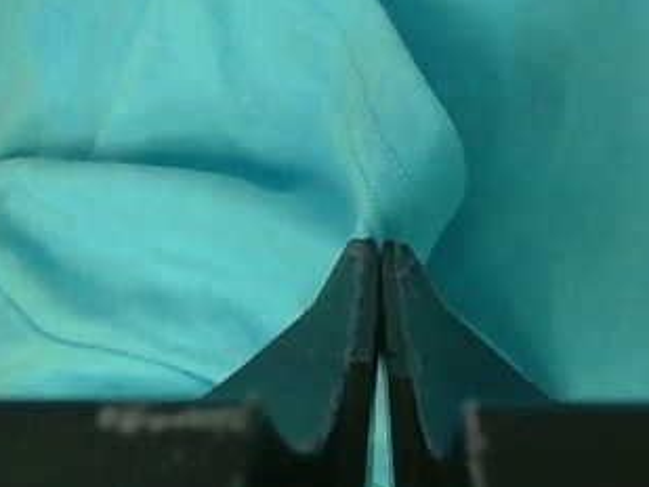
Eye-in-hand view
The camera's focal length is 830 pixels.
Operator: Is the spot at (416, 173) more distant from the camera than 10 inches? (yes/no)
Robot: No.
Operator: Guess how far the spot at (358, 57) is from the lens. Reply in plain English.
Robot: The camera is 7.0 inches from the spot at (358, 57).
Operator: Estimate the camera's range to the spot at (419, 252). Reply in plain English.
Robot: Close to 6.5 inches.
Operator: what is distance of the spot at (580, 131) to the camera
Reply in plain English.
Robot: Approximately 6.2 inches.
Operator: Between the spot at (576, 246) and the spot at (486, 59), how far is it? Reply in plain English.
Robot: It comes to 1.7 inches.
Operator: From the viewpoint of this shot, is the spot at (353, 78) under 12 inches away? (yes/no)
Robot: Yes.
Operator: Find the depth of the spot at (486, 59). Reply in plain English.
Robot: 6.6 inches or so.
